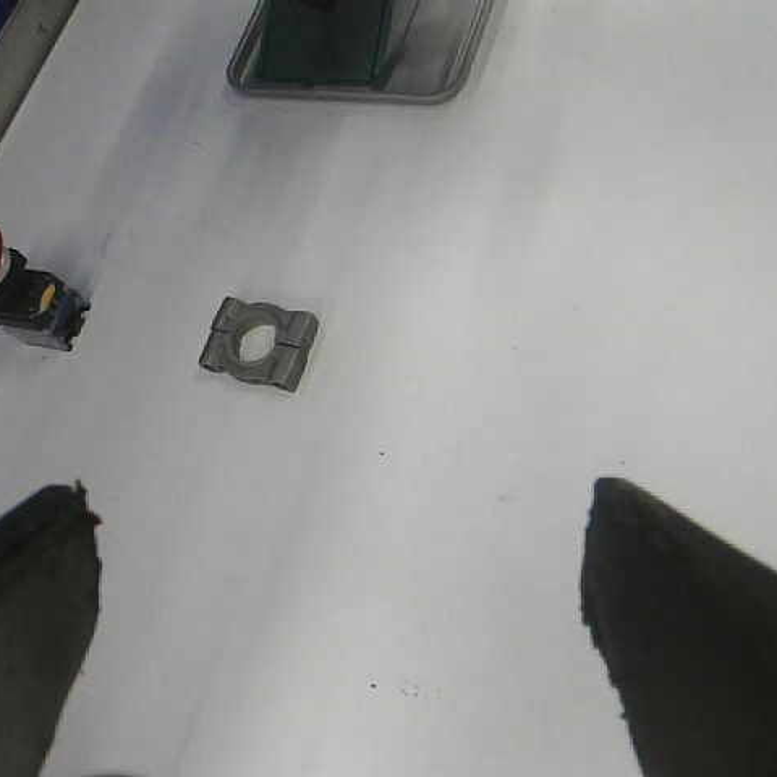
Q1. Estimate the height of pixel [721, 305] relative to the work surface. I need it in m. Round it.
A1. 0.00 meters

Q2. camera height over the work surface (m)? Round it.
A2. 0.32 meters

